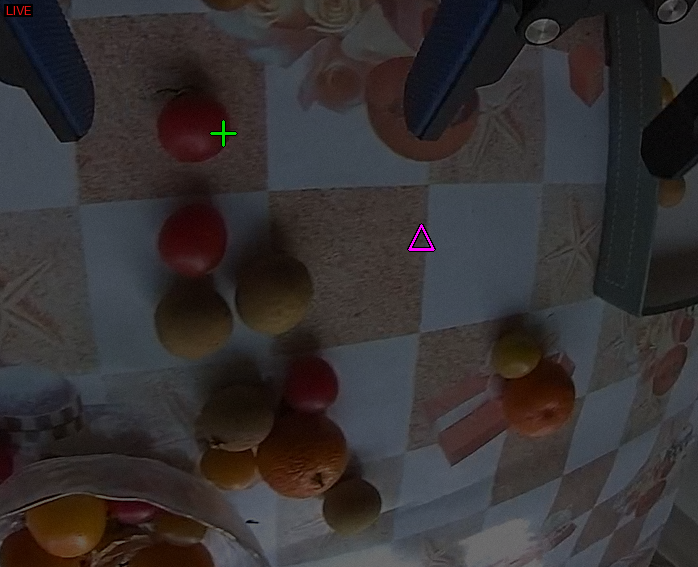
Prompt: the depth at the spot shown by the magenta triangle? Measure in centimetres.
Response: 20.2

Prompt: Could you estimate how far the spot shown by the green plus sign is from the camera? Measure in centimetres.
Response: 14.5

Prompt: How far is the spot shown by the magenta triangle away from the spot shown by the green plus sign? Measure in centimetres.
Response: 9.3

